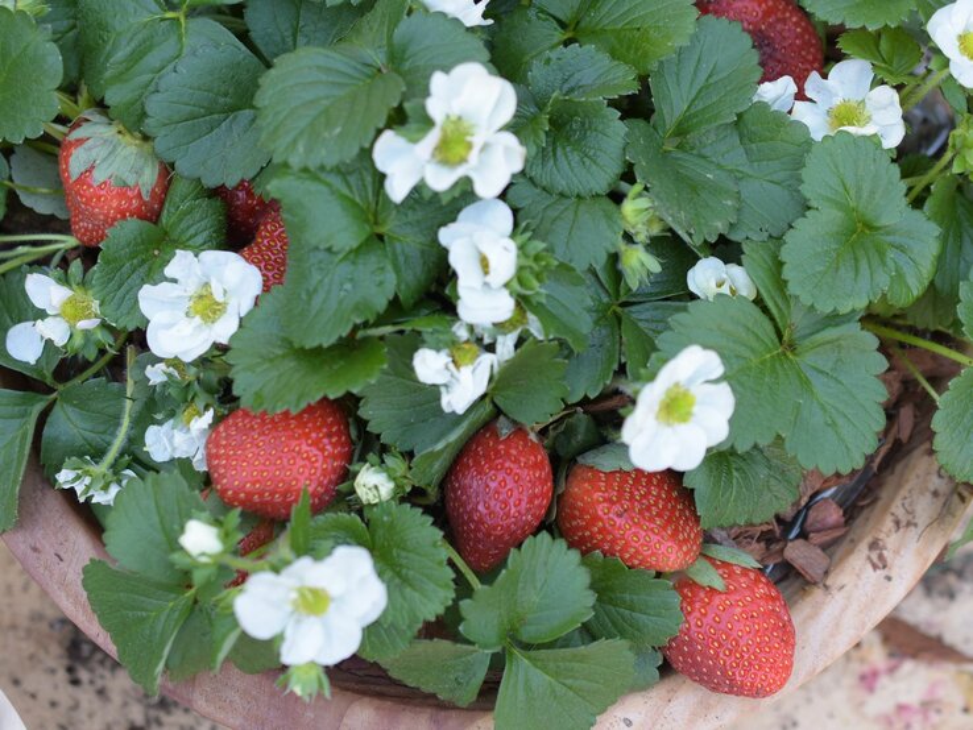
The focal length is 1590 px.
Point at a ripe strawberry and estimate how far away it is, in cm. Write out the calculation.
Position in the image: (280, 457)
Edges: (210, 472), (351, 444)
Apparent size = √((351 − 210)² + (472 − 444)²) = 144 px
Actual size ≈ 3.4 cm
Depth = focal length × actual size / apparent size = 1590 × 3.4 / 144 = 37.5 cm
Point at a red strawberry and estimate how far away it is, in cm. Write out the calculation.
Position in the image: (497, 494)
Edges: (473, 569), (517, 428)
Apparent size = √((517 − 473)² + (569 − 428)²) = 148 px
Actual size ≈ 3.6 cm
Depth = focal length × actual size / apparent size = 1590 × 3.6 / 148 = 38.7 cm
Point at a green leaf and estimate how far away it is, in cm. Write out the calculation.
Position in the image: (795, 378)
Edges: (684, 312), (877, 431)
Apparent size = √((877 − 684)² + (431 − 312)²) = 227 px
Actual size ≈ 5.5 cm
Depth = focal length × actual size / apparent size = 1590 × 5.5 / 227 = 38.5 cm
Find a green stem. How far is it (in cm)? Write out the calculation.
Position in the image: (124, 414)
Edges: (107, 471), (133, 347)
Apparent size = √((133 − 107)² + (471 − 347)²) = 127 px
Actual size ≈ 3.2 cm
Depth = focal length × actual size / apparent size = 1590 × 3.2 / 127 = 40.1 cm
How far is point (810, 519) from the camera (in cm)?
45.0
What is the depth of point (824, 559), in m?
0.44
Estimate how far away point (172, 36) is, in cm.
40.0
